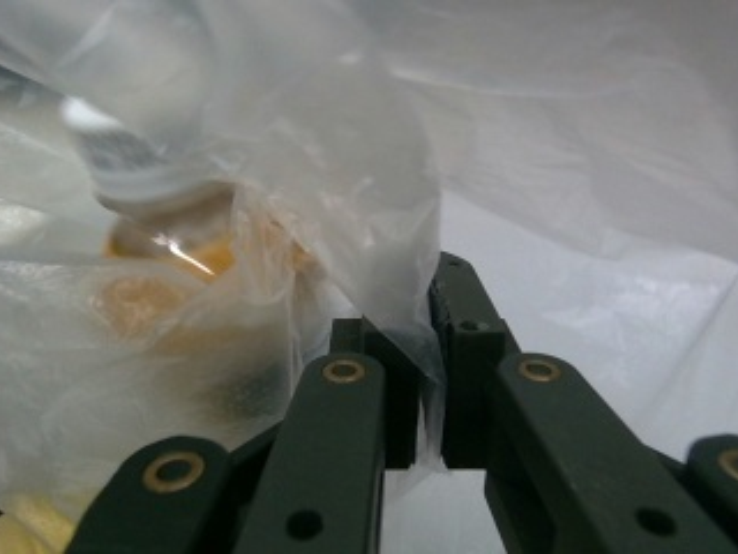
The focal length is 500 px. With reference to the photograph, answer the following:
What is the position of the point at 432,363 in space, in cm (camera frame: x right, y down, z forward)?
(1.1, 1.5, 8.6)

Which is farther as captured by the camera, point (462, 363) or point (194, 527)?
point (462, 363)

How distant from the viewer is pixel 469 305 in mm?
90

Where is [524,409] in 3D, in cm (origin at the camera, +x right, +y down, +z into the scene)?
(2.1, 1.8, 6.8)

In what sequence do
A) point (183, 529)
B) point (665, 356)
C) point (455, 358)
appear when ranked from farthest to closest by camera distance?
point (665, 356)
point (455, 358)
point (183, 529)

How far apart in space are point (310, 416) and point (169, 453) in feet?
0.057

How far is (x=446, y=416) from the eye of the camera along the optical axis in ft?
0.281

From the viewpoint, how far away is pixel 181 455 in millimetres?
61

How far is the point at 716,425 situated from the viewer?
20.3cm

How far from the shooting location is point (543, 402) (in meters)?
0.069

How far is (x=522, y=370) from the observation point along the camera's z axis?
7.5 centimetres

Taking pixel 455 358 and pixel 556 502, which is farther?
pixel 455 358

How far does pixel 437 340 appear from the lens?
0.088 meters

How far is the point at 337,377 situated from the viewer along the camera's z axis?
7.3 cm

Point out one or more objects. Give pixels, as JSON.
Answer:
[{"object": "bottle", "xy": [167, 248]}, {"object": "bag", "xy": [610, 231]}]

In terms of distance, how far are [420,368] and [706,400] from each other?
19.0cm

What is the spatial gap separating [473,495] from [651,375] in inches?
3.90

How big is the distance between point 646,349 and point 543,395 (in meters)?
0.182
